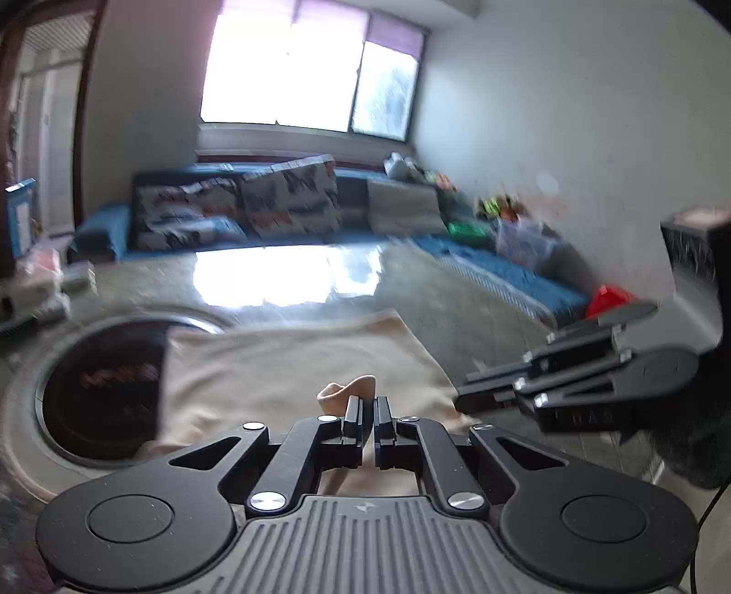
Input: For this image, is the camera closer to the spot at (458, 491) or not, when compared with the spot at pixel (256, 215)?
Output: yes
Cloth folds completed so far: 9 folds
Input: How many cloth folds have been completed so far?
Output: 9 folds have been completed so far.
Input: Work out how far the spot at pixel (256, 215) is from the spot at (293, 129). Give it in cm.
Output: 116.3
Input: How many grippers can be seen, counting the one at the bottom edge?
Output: Two grippers
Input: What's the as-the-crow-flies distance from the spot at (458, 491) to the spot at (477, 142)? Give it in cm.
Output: 292.4
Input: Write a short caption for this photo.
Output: Robot gripper pinching a beige cloth on a table
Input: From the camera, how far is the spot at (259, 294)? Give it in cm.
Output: 47.6
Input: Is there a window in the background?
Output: Yes, there is a bright window in the back wall.
